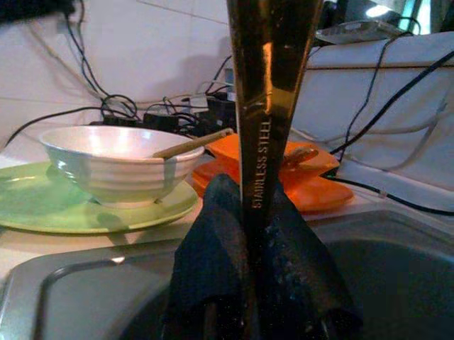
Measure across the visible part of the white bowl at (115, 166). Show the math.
Physical size ~ 12.0 cm
Edges: (52, 163), (190, 171)
Size in pixels = sqrt((190 - 52)**2 + (171 - 163)**2) = 138 px
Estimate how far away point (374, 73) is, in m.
0.44
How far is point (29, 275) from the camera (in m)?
0.18
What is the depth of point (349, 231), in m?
0.31
